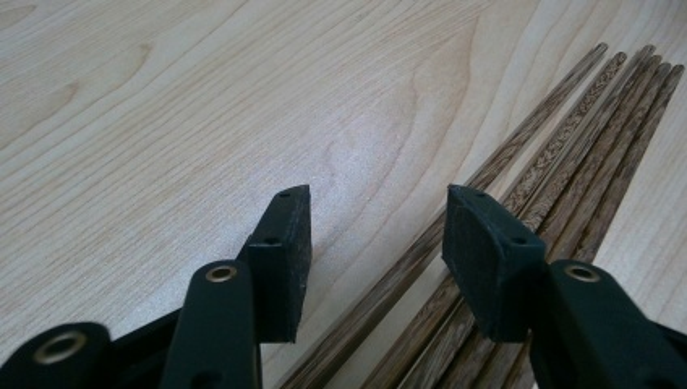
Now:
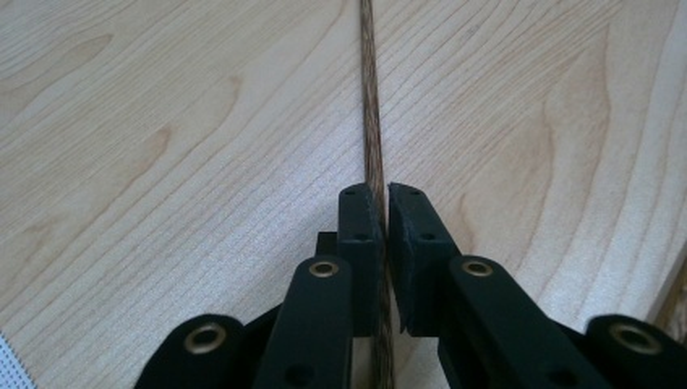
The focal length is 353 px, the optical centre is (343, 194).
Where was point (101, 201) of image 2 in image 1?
[1, 140]
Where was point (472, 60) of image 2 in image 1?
[357, 39]
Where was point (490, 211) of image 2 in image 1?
[352, 156]
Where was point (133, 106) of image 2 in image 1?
[47, 64]
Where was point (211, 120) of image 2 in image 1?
[117, 78]
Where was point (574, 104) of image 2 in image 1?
[439, 75]
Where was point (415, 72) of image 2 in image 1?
[306, 46]
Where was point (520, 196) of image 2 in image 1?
[381, 145]
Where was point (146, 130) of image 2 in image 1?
[56, 84]
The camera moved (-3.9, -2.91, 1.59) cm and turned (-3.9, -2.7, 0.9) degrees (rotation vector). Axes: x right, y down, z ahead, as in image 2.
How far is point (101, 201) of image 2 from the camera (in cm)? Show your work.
Same point in image 1: (1, 140)
Lens distortion: small
Without the rotation = (1, 140) rotated by (3.9, 2.7, -0.9) degrees = (27, 123)
Parallax in y = 123 - 201 = -78 px
Pixels from centre = 123 - 194 = -71 px
Depth = (focal length · move down - pixels from centre · move ahead) / parallax = (353 · (-2.91) - (-71) · 1.59) / (-78) = (-1027.23 - (-112.89)) / (-78) = -914.34 / (-78) = 11.7 cm
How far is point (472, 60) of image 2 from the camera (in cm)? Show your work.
Same point in image 1: (357, 39)
Lens distortion: small
Without the rotation = (357, 39) rotated by (3.9, 2.7, -0.9) degrees = (372, 9)
Parallax in x = 372 - 472 = -100 px
Pixels from centre = 372 - 343 = 29 px
Depth = (focal length · move right - pixels from centre · move ahead) / parallax = (353 · (-3.9) - 29 · 1.59) / (-100) = (-1376.7 - 46.11) / (-100) = -1422.81 / (-100) = 14.2 cm
